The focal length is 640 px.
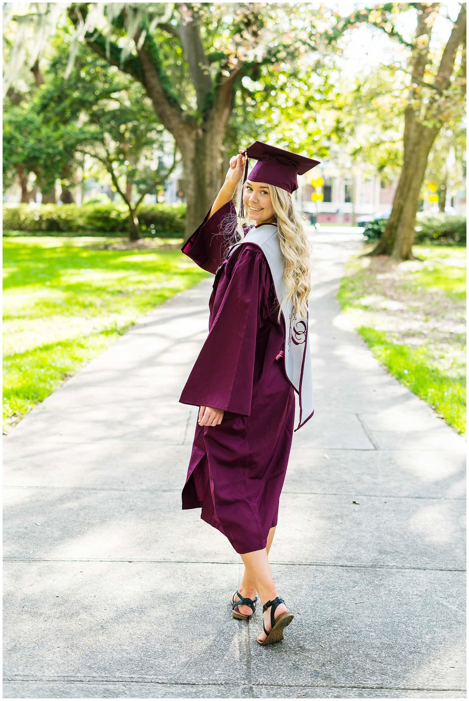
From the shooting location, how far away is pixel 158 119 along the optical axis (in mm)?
22703

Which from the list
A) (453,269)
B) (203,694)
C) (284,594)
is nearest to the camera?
(203,694)

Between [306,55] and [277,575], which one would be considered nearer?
[277,575]

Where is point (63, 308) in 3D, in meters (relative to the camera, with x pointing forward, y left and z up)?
(9.84, 2.63, 0.65)

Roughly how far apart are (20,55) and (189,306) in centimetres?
796

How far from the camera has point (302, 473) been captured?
4297mm

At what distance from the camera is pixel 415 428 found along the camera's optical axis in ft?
17.1

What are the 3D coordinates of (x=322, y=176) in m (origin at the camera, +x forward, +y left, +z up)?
(46.91, -6.41, 12.72)

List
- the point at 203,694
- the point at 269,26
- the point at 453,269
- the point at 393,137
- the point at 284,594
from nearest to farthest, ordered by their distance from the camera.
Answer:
the point at 203,694 < the point at 284,594 < the point at 269,26 < the point at 453,269 < the point at 393,137

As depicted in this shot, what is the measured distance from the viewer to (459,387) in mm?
6227

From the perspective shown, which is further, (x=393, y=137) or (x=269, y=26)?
(x=393, y=137)

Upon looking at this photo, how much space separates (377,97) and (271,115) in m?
6.01

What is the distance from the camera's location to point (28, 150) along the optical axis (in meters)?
21.2

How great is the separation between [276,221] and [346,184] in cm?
6327

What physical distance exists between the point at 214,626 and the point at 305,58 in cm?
1445

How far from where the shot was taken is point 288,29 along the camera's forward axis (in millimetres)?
13297

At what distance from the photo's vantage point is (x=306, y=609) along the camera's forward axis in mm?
2787

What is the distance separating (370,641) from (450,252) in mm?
20211

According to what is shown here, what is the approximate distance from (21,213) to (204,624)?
2821cm

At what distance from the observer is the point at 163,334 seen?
8.36 m

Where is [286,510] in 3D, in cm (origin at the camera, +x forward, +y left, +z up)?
(373, -30, -93)

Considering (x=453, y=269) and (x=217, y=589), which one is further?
(x=453, y=269)

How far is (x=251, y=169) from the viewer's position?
2.76 metres
